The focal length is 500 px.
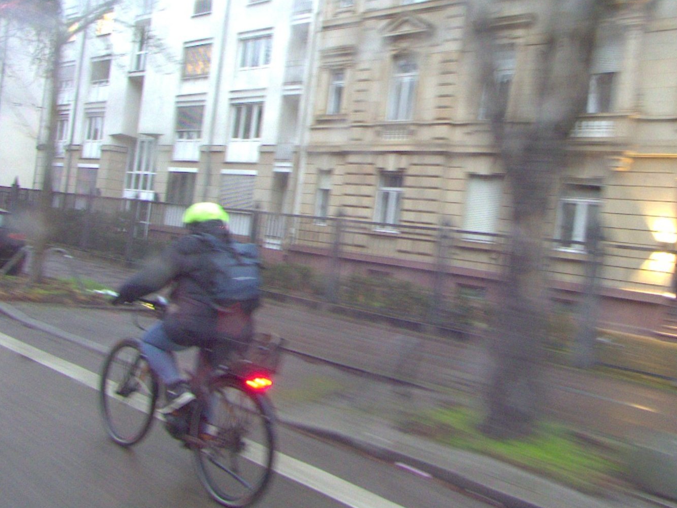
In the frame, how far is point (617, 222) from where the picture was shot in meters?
12.5

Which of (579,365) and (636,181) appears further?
(636,181)

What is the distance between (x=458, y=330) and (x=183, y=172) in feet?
60.2

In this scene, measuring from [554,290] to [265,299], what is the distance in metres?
2.65

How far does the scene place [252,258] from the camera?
2.95m

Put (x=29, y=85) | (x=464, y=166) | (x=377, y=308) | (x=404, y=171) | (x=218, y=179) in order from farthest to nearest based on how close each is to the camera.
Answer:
(x=29, y=85)
(x=218, y=179)
(x=404, y=171)
(x=464, y=166)
(x=377, y=308)

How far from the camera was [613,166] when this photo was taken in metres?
12.4

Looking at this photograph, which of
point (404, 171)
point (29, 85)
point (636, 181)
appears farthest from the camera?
point (29, 85)

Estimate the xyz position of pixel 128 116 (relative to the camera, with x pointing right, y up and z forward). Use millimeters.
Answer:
(-10484, 6681, 27044)

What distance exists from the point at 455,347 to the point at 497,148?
4.88 m

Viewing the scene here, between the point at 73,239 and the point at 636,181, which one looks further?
the point at 73,239

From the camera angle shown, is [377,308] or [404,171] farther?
[404,171]

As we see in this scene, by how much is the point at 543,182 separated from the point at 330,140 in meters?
15.4

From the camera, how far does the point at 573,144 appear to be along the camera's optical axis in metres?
4.27

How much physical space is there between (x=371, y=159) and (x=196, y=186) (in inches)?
375

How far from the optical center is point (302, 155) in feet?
64.6

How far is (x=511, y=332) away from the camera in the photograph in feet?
13.5

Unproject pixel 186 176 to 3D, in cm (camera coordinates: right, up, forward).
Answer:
(-684, 342, 2415)

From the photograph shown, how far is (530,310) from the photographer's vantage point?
4031 millimetres

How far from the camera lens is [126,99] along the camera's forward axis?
26.9m

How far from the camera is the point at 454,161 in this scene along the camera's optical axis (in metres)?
15.6

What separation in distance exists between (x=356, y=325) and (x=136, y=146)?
21.7 metres

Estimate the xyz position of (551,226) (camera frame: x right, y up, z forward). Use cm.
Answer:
(182, 22, 409)
